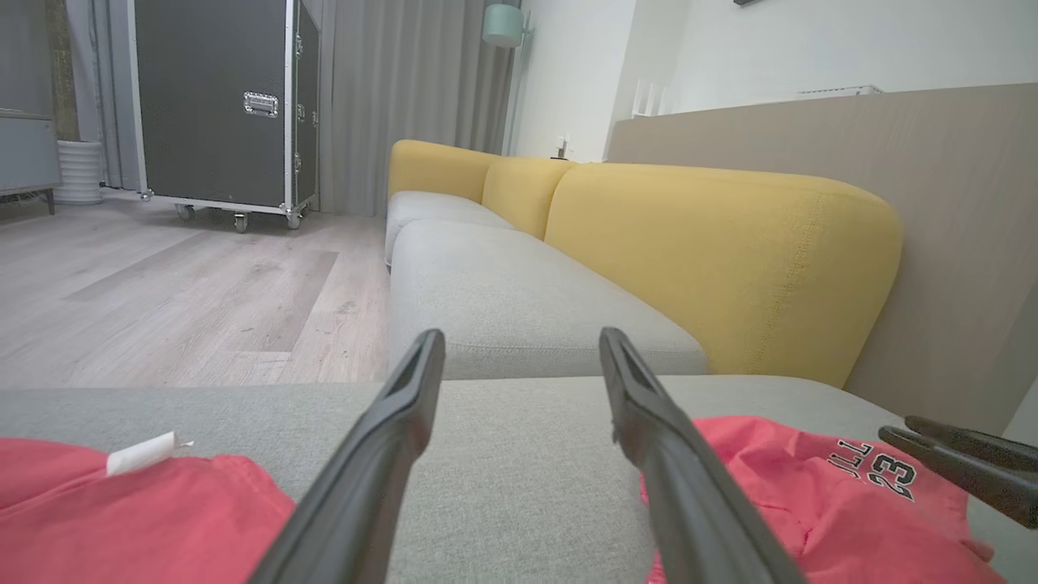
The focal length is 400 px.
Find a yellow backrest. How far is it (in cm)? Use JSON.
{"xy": [755, 252], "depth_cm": 73.4}
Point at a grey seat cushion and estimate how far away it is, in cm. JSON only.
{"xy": [521, 307], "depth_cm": 70.4}
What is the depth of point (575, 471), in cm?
29.2
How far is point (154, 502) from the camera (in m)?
0.168
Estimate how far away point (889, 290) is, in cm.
77.2
